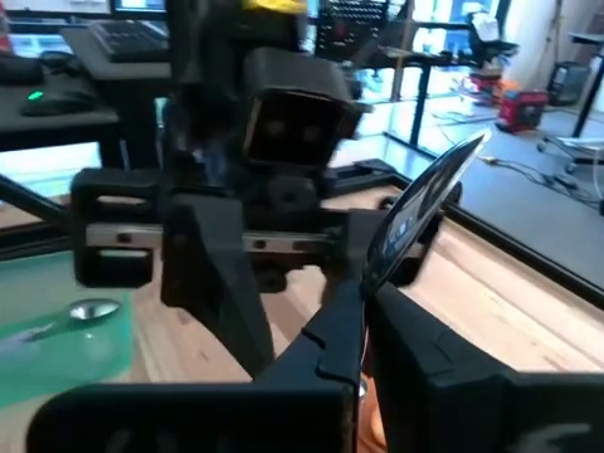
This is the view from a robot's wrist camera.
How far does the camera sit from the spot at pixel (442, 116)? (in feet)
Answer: 14 ft
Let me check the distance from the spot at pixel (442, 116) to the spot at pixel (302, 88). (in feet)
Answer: 14 ft
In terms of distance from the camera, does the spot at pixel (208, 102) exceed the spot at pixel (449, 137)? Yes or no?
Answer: No
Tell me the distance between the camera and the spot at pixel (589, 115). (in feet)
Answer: 12 ft
